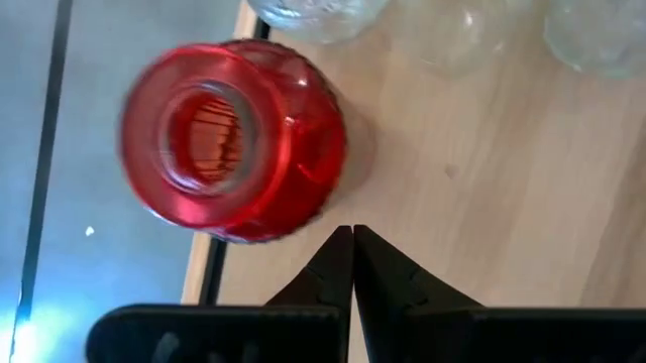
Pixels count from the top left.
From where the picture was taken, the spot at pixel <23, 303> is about 1.490 metres away.
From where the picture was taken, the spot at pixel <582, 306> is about 0.164 metres away.
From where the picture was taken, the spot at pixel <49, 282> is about 1.444 metres away.
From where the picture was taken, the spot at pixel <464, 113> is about 0.170 metres away.
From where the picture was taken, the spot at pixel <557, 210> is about 0.164 metres away.
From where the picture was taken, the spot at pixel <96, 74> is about 1.305 metres away.
